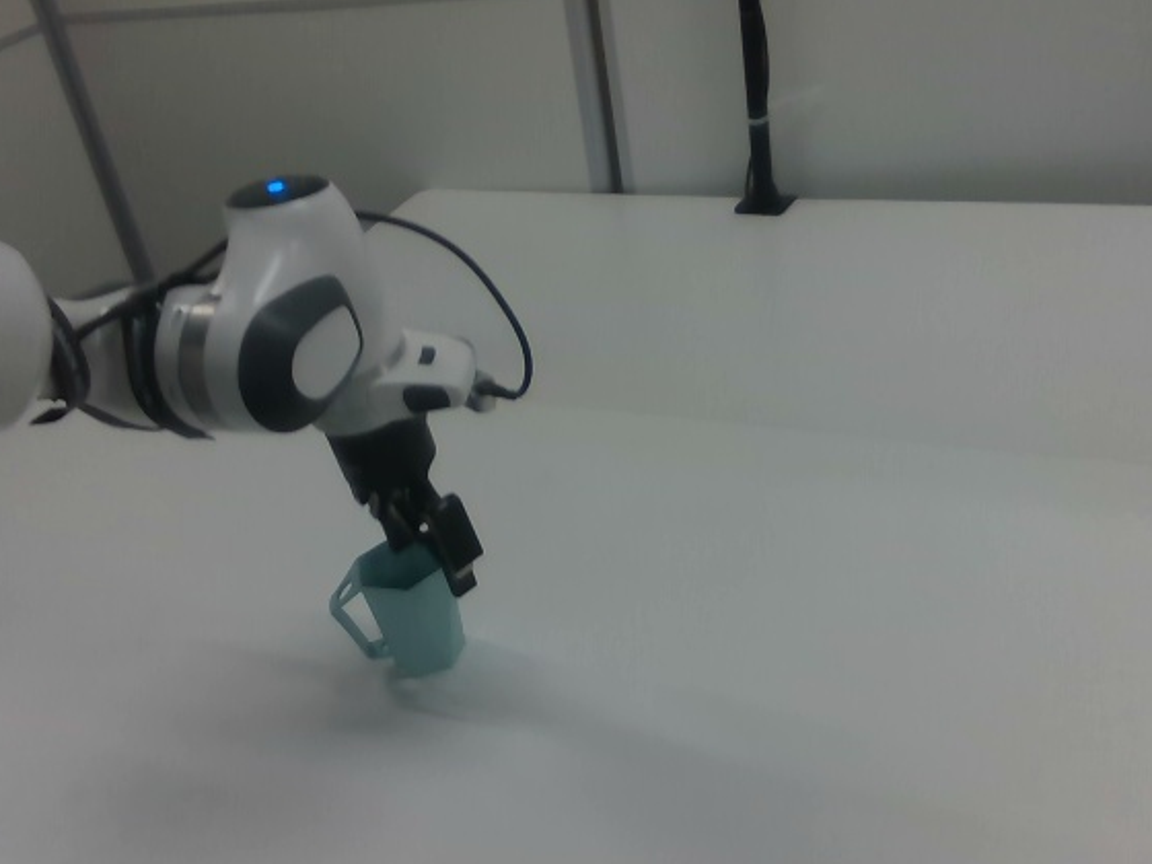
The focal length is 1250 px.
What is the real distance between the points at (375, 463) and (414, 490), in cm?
3.9
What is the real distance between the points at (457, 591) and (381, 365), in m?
0.209
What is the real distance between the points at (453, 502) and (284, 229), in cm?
24.1
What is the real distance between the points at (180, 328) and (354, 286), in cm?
12.0
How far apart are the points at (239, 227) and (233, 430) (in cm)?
12.9
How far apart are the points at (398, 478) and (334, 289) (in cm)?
17.4
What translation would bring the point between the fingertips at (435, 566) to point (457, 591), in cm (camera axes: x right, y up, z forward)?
2.3, -1.7, -4.1
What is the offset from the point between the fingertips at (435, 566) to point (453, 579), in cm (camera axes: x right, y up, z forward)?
2.0, -0.6, -4.9
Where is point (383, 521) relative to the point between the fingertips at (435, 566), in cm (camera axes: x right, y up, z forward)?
-4.3, 3.7, 0.5
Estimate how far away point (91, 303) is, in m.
0.793
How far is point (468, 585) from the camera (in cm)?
98.3
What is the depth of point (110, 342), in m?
0.788
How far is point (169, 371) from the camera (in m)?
0.771
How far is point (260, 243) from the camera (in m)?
0.783
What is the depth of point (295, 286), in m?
0.784
